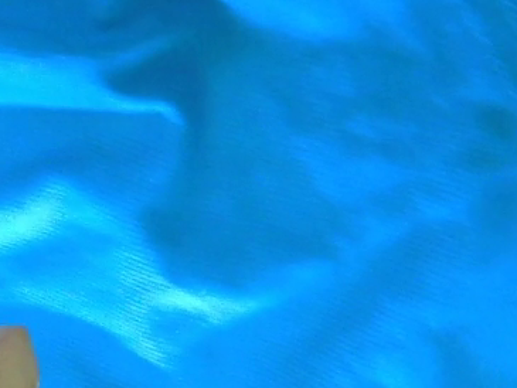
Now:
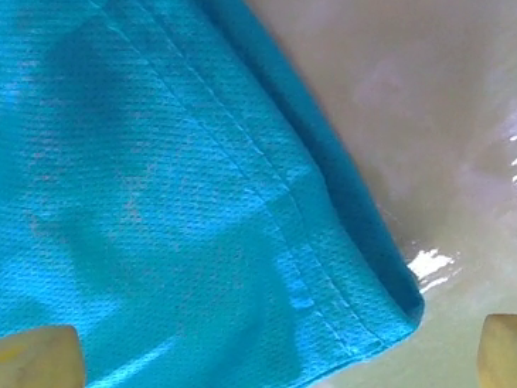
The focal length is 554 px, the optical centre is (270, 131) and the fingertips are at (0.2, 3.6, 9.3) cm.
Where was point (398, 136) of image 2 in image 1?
out of view
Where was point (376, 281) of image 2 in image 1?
out of view
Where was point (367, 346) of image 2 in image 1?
out of view
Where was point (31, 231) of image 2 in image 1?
[413, 334]
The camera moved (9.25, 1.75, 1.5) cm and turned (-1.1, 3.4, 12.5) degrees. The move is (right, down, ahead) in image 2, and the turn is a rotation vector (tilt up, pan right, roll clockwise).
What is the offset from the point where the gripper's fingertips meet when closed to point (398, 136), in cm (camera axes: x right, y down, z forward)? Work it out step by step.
Match in image 1: out of view, so can't triangulate
Depth: about 11.6 cm
Right of the camera = (x - centre x) * depth / focal length = (398 - 270) * 11.6 / 554 = 2.7 cm
Down from the camera = (y - centre y) * depth / focal length = (136 - 131) * 11.6 / 554 = 0.1 cm
From the fingertips = (right, down, depth) - fingertips = (2.7, 0.1, 11.6) - (0.2, 3.6, 9.3) = (2.5, -3.5, 2.3) cm
Is that point where the fingertips would close? no
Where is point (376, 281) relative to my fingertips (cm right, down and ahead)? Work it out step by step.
Match in image 1: out of view, so can't triangulate
Depth: about 11.5 cm
Right of the camera = (x - centre x) * depth / focal length = (376 - 270) * 11.5 / 554 = 2.2 cm
Down from the camera = (y - centre y) * depth / focal length = (281 - 131) * 11.5 / 554 = 3.1 cm
From the fingertips = (right, down, depth) - fingertips = (2.2, 3.1, 11.5) - (0.2, 3.6, 9.3) = (2.0, -0.5, 2.2) cm
Is that point where the fingertips would close? no
